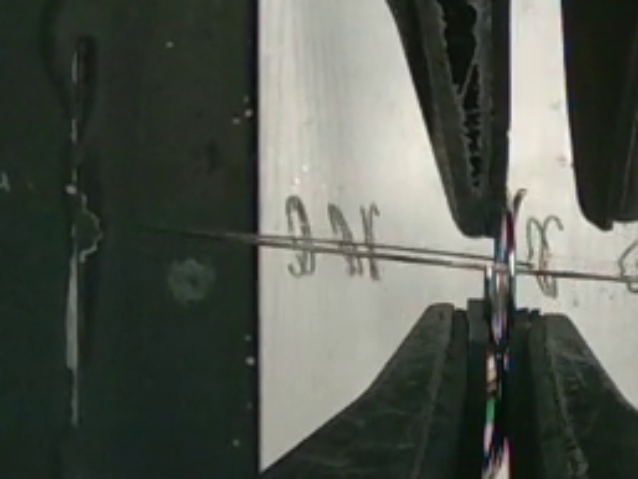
[INFO] point column 410, row 98 distance to camera (cm): 38
[INFO] point column 386, row 338 range from camera (cm): 39
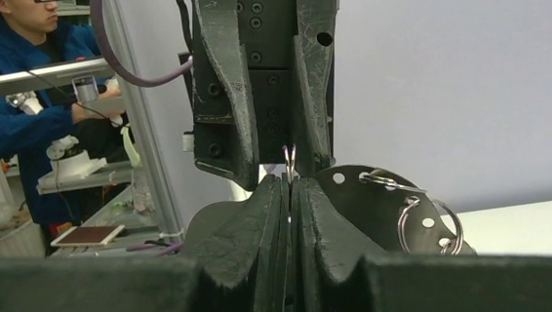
[INFO] point column 74, row 165 distance to camera (cm): 143
[INFO] point column 396, row 57 range from camera (cm): 68
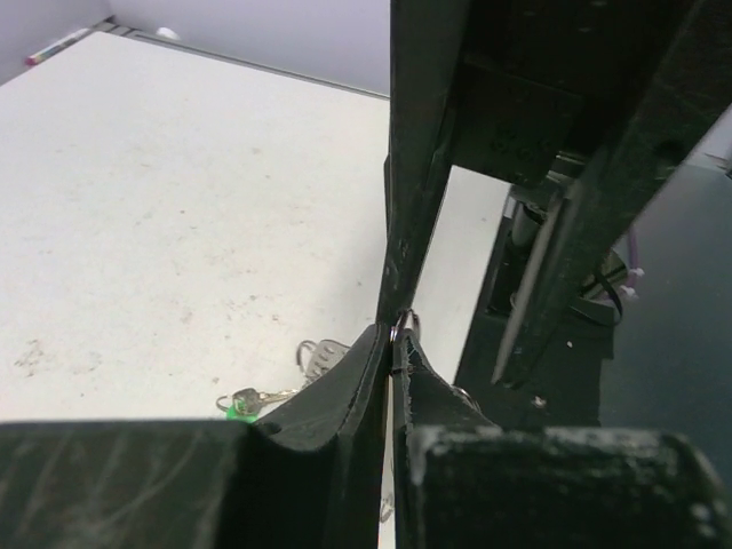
[INFO] point column 405, row 342 distance to camera (cm): 13
[INFO] point column 116, row 403 range from camera (cm): 42
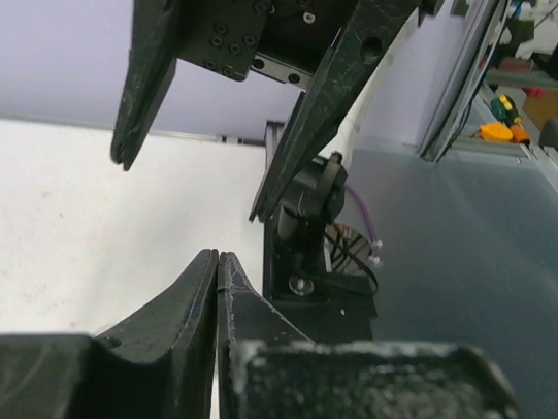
[INFO] point column 367, row 396 distance to camera (cm): 3
[INFO] point column 353, row 57 range from camera (cm): 17
